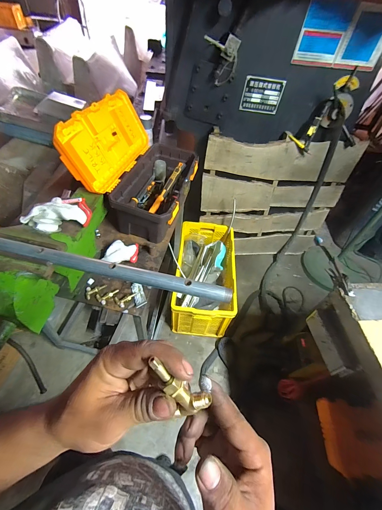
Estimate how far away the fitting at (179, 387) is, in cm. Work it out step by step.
Endpoints: (148, 362), (211, 403)
Real size: about 5.9 cm
Apparent size = sqrt((211 - 148)^2 + (403 - 362)^2) = 75 px
Focal length: about 240 px
Distance from the camera = focal length * real size / apparent size = 240 * 5.9 / 75 = 18.9 cm
